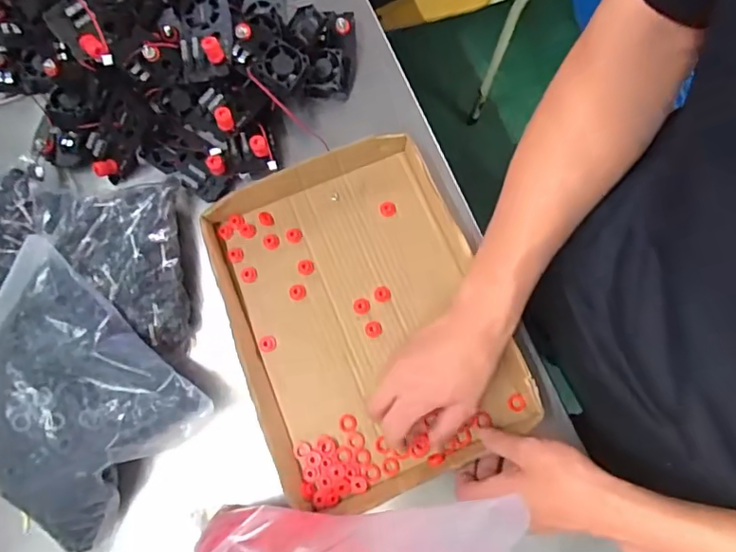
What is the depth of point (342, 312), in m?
0.51
